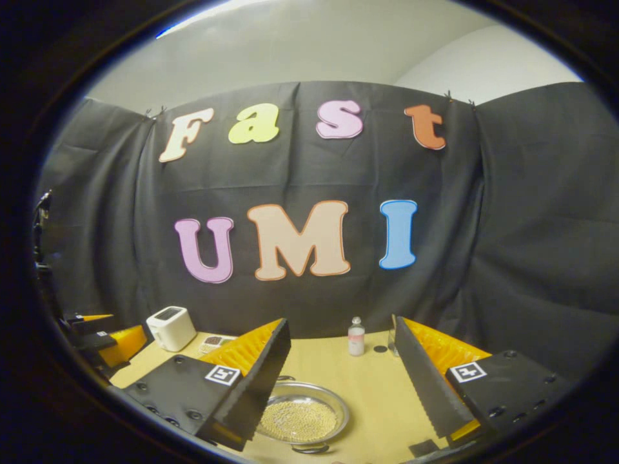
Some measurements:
Prompt: Please report the distance between the lens and the worktop at (374, 392). Tell me briefly.
Response: The camera is 16 in from the worktop at (374, 392).

Prompt: Please report the distance between the lens and the surface at (467, 211). Tell me briefly.
Response: The camera is 30 in from the surface at (467, 211).

Prompt: Please report the distance between the lens and the surface at (496, 294). Tell me briefly.
Response: The camera is 23 in from the surface at (496, 294).

Prompt: Please report the distance between the lens and the surface at (490, 155). Tell me briefly.
Response: The camera is 27 in from the surface at (490, 155).

Prompt: Please report the distance between the lens and the surface at (311, 237). Tell me briefly.
Response: The camera is 31 in from the surface at (311, 237).

Prompt: Please report the distance between the lens and the surface at (422, 161). Tell me briefly.
Response: The camera is 30 in from the surface at (422, 161).

Prompt: What is the Euclidean distance between the surface at (490, 155) and the worktop at (374, 392)? Tell me briefly.
Response: My estimate is 50 in.

Prompt: What's the range from the camera to the surface at (379, 336)? Tell me briefly.
Response: About 30 in.

